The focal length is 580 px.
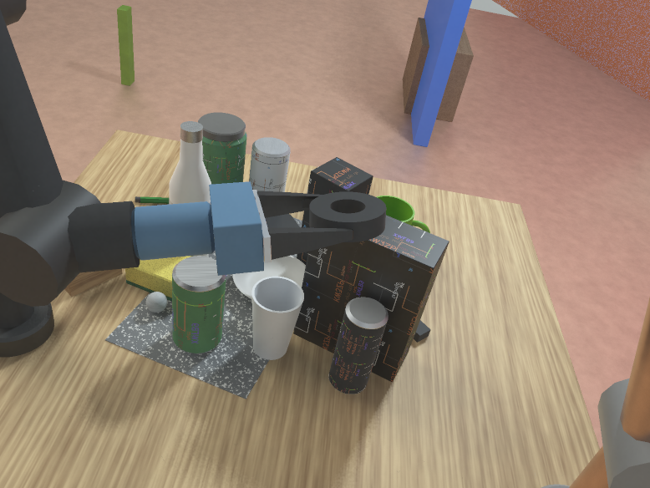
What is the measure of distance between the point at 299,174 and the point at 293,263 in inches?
11.88

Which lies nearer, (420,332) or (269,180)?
(420,332)

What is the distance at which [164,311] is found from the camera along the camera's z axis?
82.4 centimetres

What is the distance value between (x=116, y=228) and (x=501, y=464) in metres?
0.543

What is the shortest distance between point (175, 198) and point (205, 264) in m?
0.143

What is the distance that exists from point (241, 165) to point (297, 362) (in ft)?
1.233

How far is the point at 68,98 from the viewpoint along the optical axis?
2.558m

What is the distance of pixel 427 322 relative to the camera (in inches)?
35.23

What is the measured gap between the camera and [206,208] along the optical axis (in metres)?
0.486

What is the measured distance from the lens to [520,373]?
84.1 cm

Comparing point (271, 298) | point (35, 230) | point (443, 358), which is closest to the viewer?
point (35, 230)

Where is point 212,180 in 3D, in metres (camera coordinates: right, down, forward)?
(-0.192, -0.108, 0.989)

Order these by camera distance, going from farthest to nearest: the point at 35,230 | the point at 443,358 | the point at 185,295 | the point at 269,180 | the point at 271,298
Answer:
1. the point at 269,180
2. the point at 443,358
3. the point at 271,298
4. the point at 185,295
5. the point at 35,230

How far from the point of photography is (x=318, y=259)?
0.736 metres

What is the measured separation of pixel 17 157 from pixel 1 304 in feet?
1.015

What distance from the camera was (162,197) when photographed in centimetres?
102.0

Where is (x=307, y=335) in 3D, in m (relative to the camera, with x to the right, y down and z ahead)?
(-0.025, 0.130, 0.820)

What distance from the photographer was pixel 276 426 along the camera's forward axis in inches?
27.90

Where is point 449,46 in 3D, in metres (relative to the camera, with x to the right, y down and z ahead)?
(0.527, -0.834, 2.442)

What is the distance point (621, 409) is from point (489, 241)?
58.5cm

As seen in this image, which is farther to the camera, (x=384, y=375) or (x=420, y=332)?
(x=420, y=332)

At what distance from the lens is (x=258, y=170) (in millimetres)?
994
